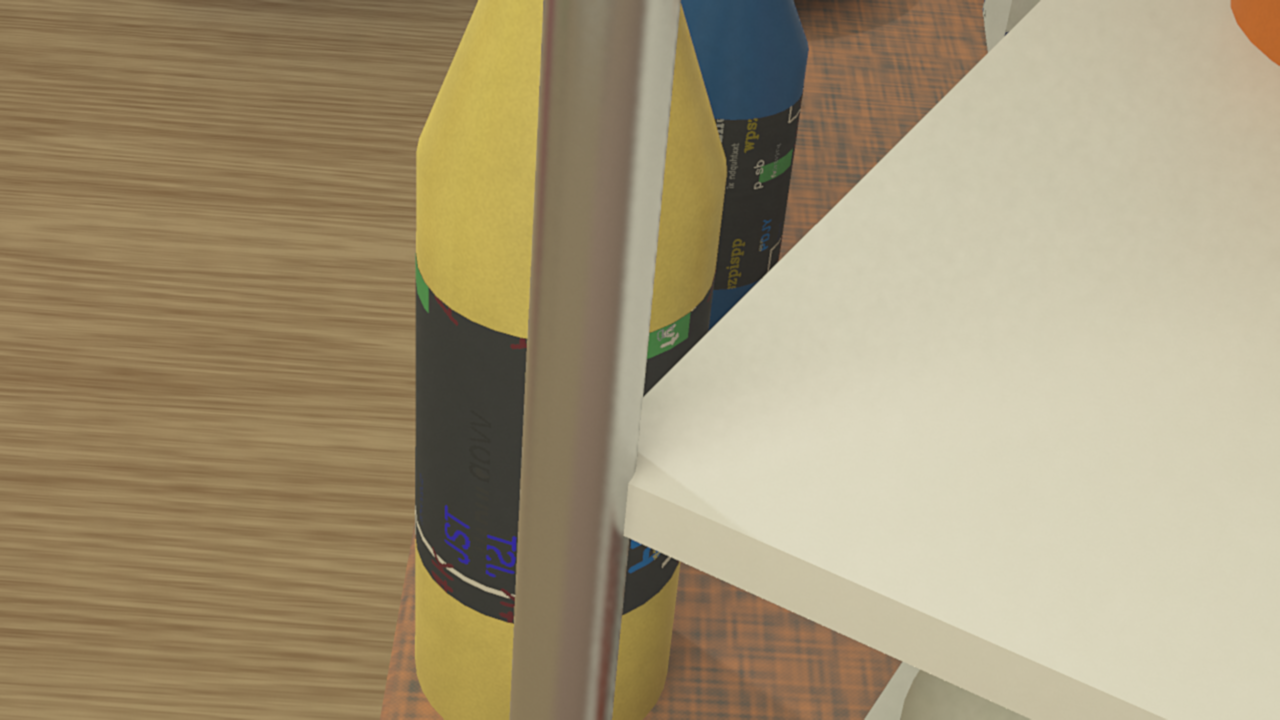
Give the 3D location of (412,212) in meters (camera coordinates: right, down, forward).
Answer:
(-0.226, -0.147, 1.830)

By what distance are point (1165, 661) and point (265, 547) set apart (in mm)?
1286

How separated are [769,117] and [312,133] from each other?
1.487 metres

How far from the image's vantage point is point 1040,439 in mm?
225

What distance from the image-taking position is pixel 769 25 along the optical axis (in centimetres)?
50.1

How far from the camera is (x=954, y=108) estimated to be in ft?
0.955

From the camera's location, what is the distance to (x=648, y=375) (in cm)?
35.7

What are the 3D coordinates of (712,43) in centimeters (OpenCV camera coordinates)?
(2.0, -8.6, 49.9)

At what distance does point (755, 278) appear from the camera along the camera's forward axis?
546mm

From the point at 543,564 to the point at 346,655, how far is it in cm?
116.2

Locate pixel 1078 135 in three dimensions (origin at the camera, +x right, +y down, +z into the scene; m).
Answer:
(0.068, -0.035, 0.287)

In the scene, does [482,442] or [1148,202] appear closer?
[1148,202]

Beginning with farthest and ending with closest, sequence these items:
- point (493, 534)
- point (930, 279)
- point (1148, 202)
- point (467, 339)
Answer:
point (493, 534)
point (467, 339)
point (1148, 202)
point (930, 279)

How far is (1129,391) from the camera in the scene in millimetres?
234

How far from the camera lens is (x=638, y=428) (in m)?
0.209

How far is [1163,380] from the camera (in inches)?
9.31

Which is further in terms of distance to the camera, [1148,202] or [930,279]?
[1148,202]

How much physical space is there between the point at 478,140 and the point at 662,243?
1.52 inches

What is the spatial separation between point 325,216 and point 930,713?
4.944 feet

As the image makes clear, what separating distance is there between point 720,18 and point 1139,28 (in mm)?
192

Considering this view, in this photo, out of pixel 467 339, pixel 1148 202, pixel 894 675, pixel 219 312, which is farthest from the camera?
pixel 219 312

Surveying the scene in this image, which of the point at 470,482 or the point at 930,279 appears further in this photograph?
the point at 470,482

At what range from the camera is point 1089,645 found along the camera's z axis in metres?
0.197
